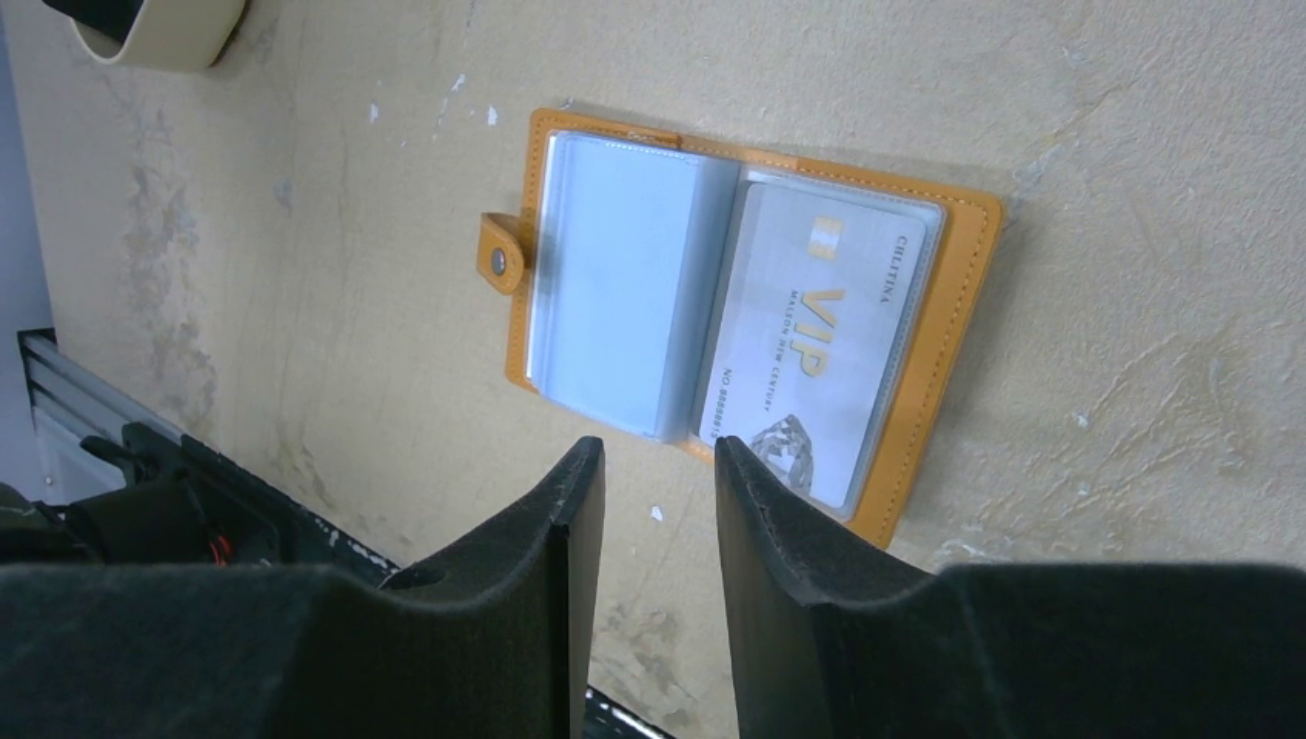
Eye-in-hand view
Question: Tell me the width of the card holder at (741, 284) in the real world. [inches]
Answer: roughly 3.8 inches

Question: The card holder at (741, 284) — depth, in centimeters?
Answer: About 20.4 centimeters from the camera.

